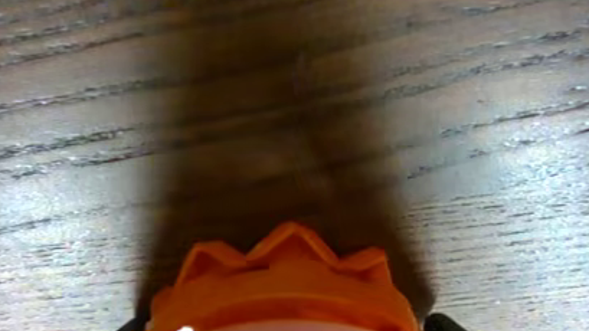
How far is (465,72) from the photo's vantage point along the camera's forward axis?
66 millimetres

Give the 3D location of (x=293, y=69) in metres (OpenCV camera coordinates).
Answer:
(0.000, -0.013, 0.065)

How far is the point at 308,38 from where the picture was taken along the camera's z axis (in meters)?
0.062

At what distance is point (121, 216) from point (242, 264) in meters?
0.022

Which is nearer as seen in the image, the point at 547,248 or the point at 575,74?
the point at 575,74

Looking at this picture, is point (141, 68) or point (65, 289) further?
point (65, 289)

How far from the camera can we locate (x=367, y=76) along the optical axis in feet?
0.215

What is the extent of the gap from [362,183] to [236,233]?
0.078ft

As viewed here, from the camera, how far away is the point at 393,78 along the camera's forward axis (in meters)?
0.066

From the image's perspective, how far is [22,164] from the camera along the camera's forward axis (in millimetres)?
73

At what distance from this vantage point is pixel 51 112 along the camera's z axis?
0.222 ft

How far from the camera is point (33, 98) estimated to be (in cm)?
6.6

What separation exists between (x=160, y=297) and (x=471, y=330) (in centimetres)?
6.6

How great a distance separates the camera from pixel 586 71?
6.6 centimetres

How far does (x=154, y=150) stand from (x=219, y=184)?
0.012m

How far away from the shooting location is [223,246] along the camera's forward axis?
0.079 m

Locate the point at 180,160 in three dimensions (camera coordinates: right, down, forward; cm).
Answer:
(-1.8, -0.1, 7.3)

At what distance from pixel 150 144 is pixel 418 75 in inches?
1.60

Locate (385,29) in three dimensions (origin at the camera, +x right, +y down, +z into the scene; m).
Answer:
(0.012, -0.018, 0.062)

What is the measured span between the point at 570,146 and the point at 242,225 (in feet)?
0.180
